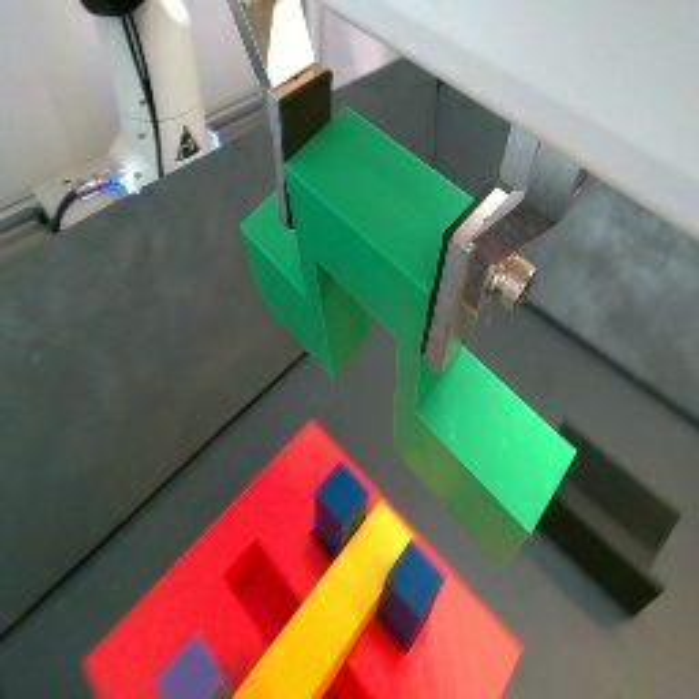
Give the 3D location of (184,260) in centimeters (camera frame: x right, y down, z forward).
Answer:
(-16.6, -7.3, 45.0)

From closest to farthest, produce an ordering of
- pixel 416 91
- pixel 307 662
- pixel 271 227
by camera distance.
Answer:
1. pixel 271 227
2. pixel 307 662
3. pixel 416 91

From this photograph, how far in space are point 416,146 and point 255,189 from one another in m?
0.29

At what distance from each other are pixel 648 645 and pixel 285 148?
448 millimetres

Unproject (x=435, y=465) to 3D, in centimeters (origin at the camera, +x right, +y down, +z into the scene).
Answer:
(4.1, 3.7, 18.7)

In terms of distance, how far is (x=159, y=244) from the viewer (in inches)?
17.19

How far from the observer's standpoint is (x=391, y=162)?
0.486ft

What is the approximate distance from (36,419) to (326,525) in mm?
266

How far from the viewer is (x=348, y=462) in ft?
1.31

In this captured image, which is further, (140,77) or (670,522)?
(140,77)

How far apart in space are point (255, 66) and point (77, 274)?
0.33 meters

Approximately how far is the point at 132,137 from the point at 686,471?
734mm

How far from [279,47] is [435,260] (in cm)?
7.4

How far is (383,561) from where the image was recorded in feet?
1.06

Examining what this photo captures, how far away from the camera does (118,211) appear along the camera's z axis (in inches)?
16.33

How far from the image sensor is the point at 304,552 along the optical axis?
35.2 cm

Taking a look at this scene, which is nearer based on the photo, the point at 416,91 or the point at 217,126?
the point at 416,91

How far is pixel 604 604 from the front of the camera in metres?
0.40

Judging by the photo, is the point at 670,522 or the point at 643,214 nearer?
the point at 670,522

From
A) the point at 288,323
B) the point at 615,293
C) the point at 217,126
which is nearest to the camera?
the point at 288,323

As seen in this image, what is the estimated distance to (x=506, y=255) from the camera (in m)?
0.10

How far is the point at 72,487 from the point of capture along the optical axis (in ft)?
1.26

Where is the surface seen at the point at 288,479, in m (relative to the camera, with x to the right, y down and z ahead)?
(-0.048, 0.086, 0.388)
